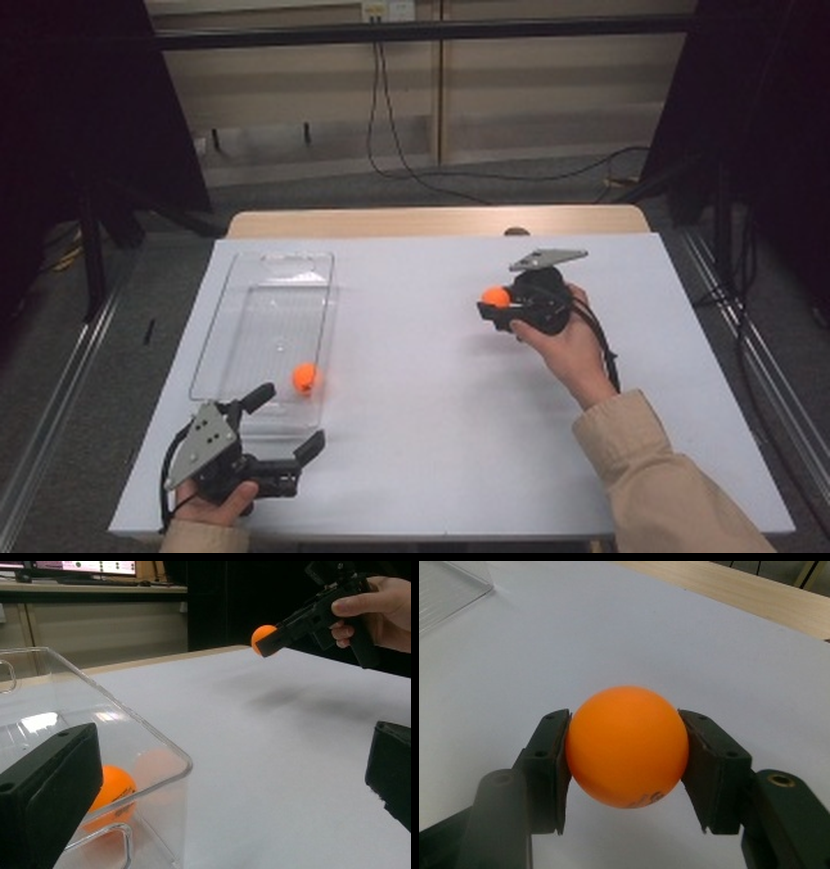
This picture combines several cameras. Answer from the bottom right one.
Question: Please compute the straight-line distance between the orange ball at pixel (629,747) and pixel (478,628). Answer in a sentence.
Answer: The estimated distance from pixel (478,628) to the orange ball at pixel (629,747) is 24.6 cm.

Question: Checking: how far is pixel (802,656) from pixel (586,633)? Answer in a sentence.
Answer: The distance of pixel (802,656) from pixel (586,633) is about 17.6 cm.

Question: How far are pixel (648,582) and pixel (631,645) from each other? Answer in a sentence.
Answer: A string stretched from pixel (648,582) to pixel (631,645) would measure 9.6 cm.

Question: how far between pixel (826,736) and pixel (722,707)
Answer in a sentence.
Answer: Between pixel (826,736) and pixel (722,707), the distance is 6.4 cm.

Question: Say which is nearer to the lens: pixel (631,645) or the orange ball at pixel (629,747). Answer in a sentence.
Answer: Checking pixel (631,645) against the orange ball at pixel (629,747), the one with less depth is the orange ball at pixel (629,747).

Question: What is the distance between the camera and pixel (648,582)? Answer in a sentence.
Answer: The depth of pixel (648,582) is 29.2 cm.

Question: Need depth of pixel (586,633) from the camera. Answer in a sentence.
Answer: Relative to the camera, pixel (586,633) sits at a depth of 24.7 cm.

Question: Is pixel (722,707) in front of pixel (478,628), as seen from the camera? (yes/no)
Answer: Yes

